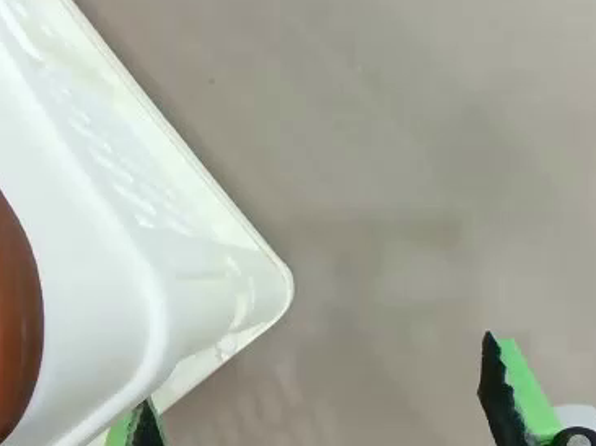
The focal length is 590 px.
[request] Would the surface at x=391, y=297 be more than 400 mm from the camera in this shot? Reply YES or NO.
[reply] NO
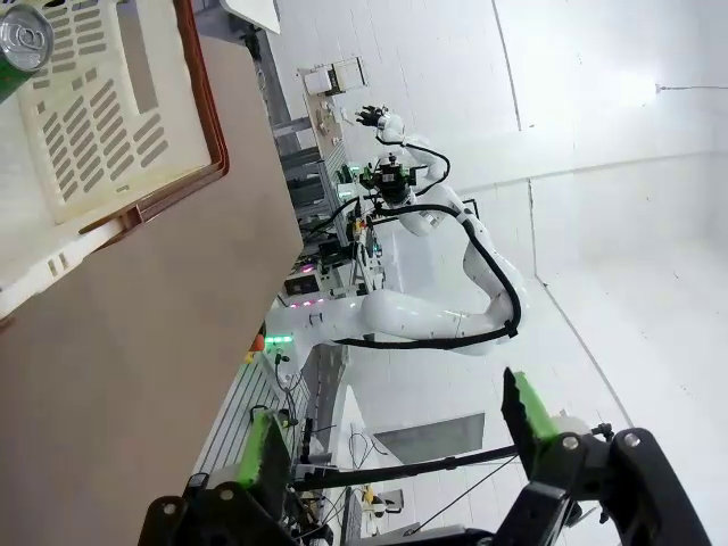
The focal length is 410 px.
[request] Would the basket seen at x=104, y=114 be more than 100 mm from the camera in this shot? Reply YES or NO.
[reply] YES
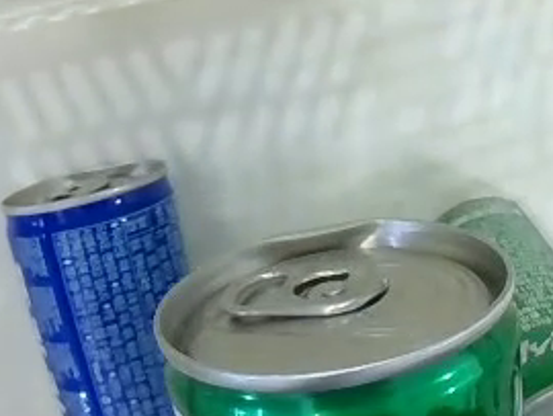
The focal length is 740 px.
[request] Would the blue can seen at x=113, y=359 be more than 400 mm from the camera in this shot? Reply YES or NO.
[reply] NO
